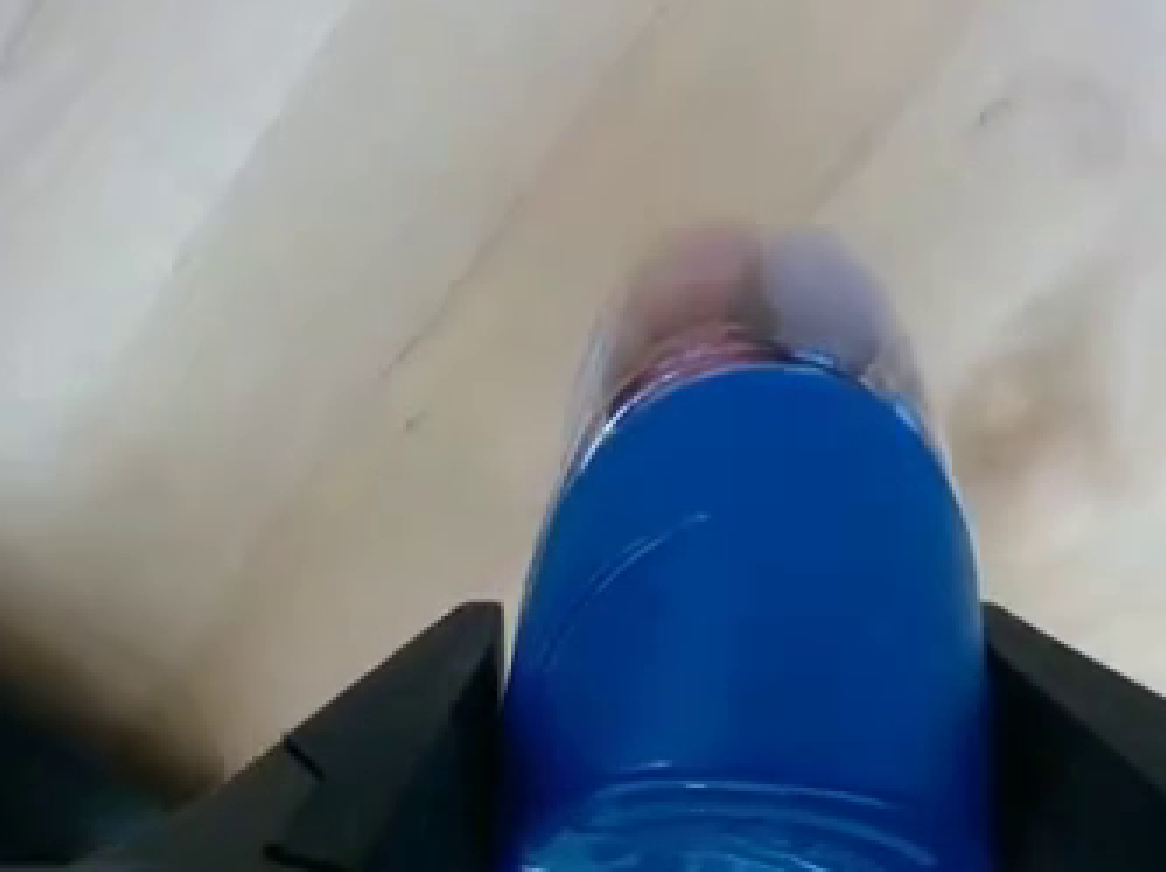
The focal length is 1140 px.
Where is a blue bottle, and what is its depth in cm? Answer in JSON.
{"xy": [744, 691], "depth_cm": 8.2}
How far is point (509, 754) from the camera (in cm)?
8.9
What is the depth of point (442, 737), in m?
0.080
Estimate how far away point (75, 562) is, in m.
0.260
